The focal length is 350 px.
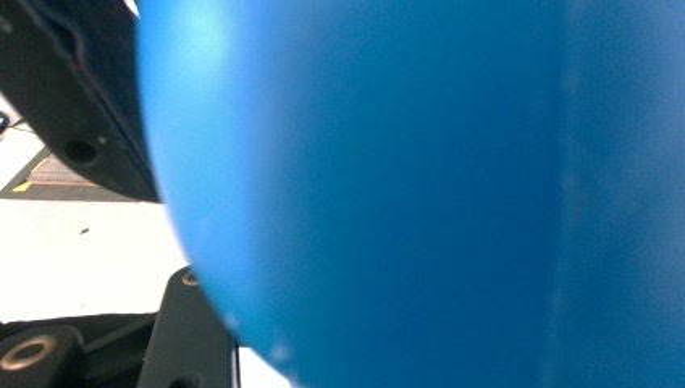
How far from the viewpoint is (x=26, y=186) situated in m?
1.43

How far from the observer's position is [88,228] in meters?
1.25

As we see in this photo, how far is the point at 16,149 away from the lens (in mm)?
1615

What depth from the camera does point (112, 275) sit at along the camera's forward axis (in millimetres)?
1111

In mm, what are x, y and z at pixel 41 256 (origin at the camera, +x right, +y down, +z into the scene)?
(-1011, 211, 1172)

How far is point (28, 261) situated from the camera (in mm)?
1158

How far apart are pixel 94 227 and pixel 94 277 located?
0.782 ft

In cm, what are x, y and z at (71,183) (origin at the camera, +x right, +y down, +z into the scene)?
(-111.5, -4.1, 143.9)

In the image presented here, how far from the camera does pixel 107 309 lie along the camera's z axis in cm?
102.4

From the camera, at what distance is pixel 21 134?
5.583 ft

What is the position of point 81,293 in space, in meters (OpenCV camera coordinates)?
(-0.795, 0.306, 1.064)

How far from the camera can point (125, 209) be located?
1323mm

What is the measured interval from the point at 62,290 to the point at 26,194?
0.58 m

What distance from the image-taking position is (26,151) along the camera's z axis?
1.61 meters
